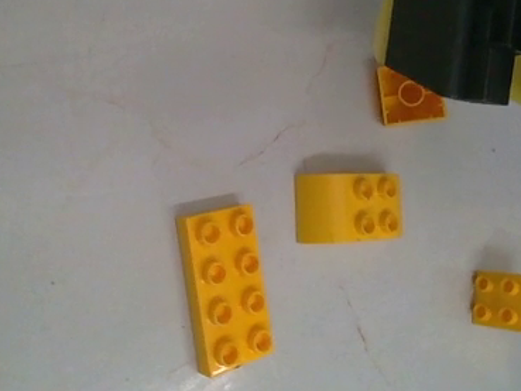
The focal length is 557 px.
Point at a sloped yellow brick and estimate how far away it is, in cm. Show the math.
Location: (351, 205)
Edges: (349, 172), (349, 241)
Size in pixels = 241 - 172 = 69 px
True size: about 3.1 cm
Distance = focal length * true size / size in pixels = 557 * 3.1 / 69 = 25.0 cm
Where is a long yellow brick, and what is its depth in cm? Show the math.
Location: (227, 290)
Edges: (214, 211), (236, 365)
Size in pixels = sqrt((236 - 214)^2 + (365 - 211)^2) = 156 px
True size: about 6.2 cm
Distance = focal length * true size / size in pixels = 557 * 6.2 / 156 = 22.1 cm
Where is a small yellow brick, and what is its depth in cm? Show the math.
Location: (513, 300)
Edges: (509, 329), (519, 274)
Size in pixels = sqrt((519 - 509)^2 + (329 - 274)^2) = 56 px
True size: about 3.1 cm
Distance = focal length * true size / size in pixels = 557 * 3.1 / 56 = 30.8 cm
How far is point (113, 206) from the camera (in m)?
0.21
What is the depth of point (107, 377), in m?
0.20
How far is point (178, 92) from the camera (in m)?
0.23
